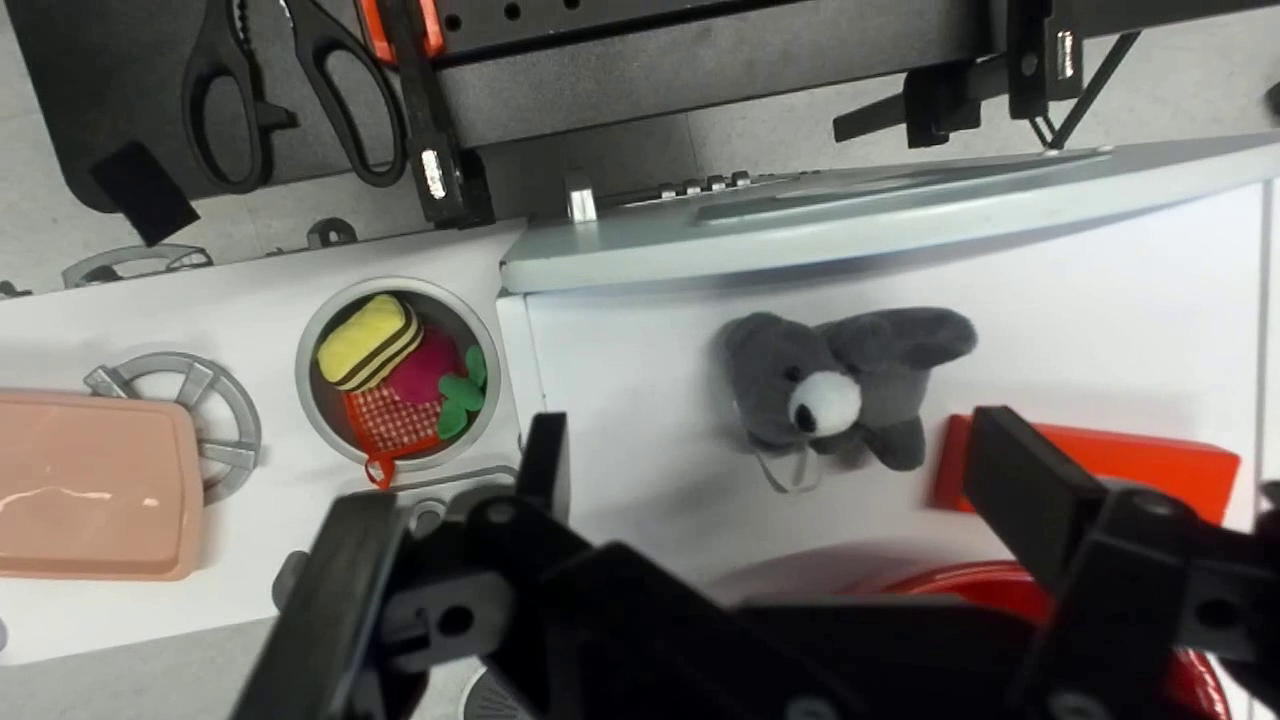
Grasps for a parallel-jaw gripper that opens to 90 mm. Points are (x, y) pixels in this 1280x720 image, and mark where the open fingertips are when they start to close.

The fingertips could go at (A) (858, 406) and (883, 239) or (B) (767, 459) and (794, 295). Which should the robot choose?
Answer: B

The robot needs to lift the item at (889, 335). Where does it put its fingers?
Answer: [[705, 361], [934, 393]]

